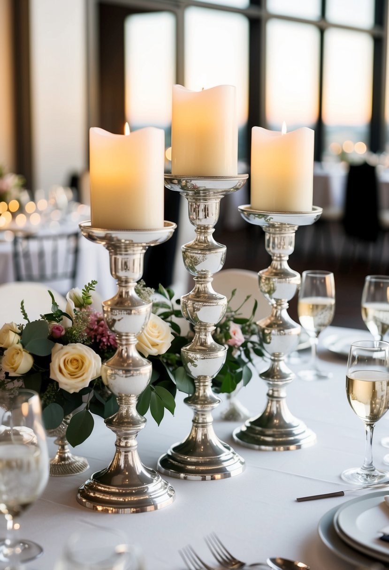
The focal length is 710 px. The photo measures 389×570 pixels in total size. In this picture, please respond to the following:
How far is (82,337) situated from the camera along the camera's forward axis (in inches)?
41.5

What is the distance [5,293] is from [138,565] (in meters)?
1.38

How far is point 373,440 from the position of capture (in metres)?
1.21

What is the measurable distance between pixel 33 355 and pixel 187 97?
442 millimetres

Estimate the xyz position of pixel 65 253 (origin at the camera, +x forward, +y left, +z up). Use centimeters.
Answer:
(366, 66, 16)

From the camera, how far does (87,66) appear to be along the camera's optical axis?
7.04 meters

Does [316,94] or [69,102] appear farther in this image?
[316,94]

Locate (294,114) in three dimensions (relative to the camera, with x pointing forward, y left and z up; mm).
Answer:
(10219, -1431, 2442)

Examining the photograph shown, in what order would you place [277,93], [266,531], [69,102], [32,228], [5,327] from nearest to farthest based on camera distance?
1. [266,531]
2. [5,327]
3. [32,228]
4. [69,102]
5. [277,93]

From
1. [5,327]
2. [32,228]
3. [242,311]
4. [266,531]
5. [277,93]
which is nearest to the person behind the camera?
[266,531]

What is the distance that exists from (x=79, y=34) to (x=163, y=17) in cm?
156

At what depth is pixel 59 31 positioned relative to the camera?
22.1 feet

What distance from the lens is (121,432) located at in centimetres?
98

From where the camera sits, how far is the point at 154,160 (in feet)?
3.03

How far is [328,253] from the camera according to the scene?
326 inches

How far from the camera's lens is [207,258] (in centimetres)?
107

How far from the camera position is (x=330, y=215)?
742 centimetres

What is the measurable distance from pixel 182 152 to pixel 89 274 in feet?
9.07

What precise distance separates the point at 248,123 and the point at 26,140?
3911 mm

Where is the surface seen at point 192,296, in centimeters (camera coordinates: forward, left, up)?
(108, 0, -2)

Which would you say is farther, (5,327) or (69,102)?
(69,102)

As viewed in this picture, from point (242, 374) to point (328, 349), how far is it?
22.1 inches
